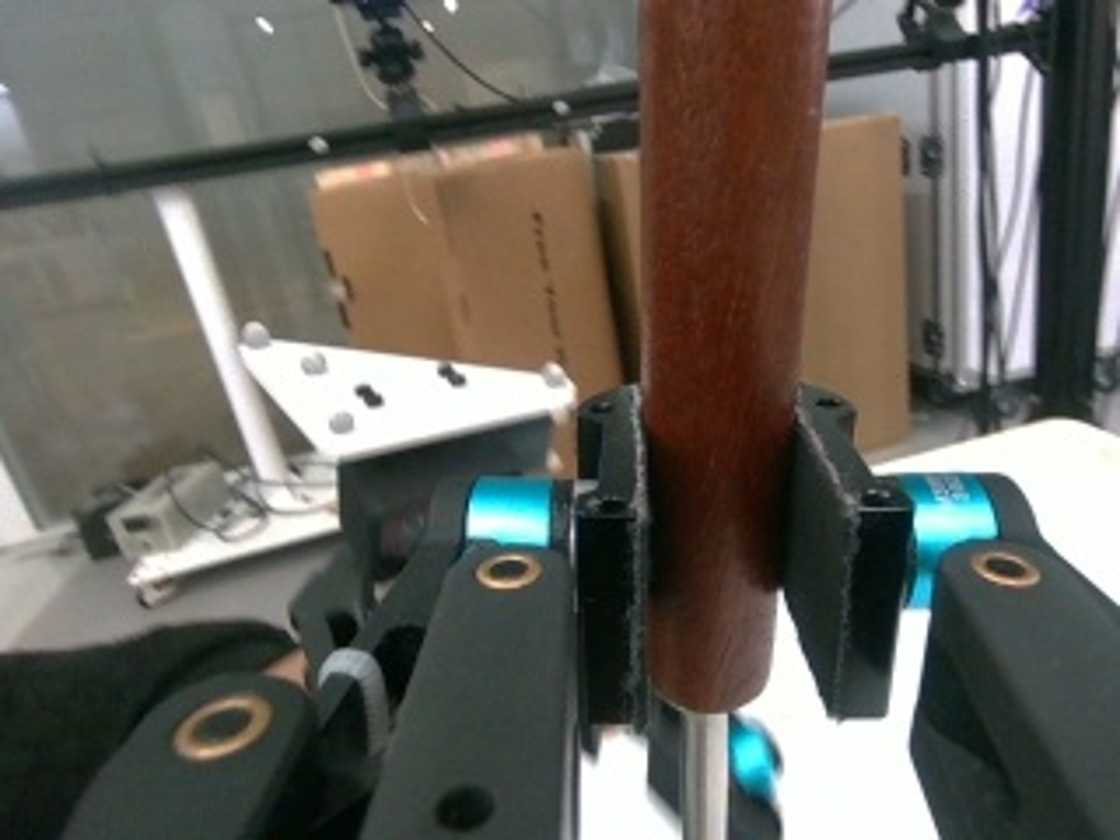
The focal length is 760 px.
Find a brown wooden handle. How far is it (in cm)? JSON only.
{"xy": [729, 50], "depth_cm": 7.4}
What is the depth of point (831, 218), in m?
1.905
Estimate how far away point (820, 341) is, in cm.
200.5
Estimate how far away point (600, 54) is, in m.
2.561
